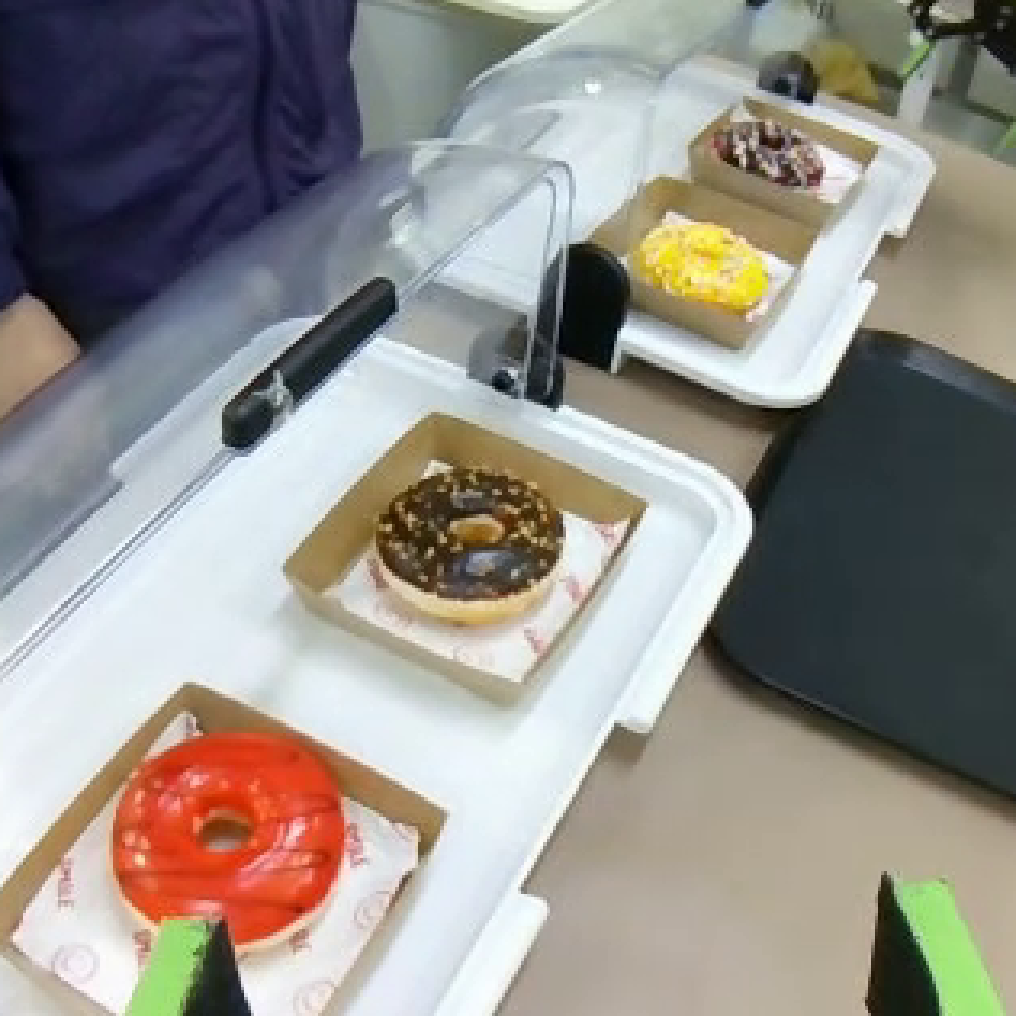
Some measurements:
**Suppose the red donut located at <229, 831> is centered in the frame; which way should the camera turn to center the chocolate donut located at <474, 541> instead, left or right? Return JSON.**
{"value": "right"}

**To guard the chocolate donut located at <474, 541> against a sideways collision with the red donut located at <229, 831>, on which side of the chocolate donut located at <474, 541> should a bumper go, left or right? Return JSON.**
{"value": "left"}

